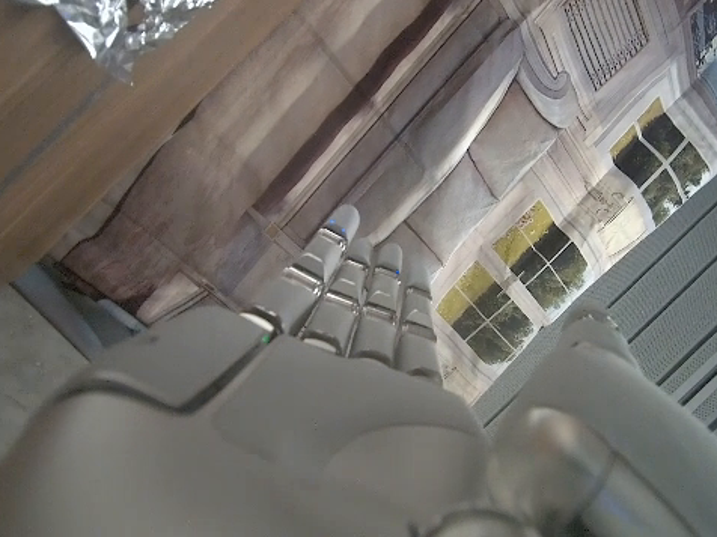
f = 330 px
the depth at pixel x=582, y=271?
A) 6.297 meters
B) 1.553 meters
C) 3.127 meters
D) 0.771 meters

D)

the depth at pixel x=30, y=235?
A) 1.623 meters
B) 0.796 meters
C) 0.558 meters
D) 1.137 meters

C)

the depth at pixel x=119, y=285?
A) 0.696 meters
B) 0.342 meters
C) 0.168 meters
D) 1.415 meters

A)

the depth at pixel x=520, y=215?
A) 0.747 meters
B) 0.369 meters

A)

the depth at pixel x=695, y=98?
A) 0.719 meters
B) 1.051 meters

A)

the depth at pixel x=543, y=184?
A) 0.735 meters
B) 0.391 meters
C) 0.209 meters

A)

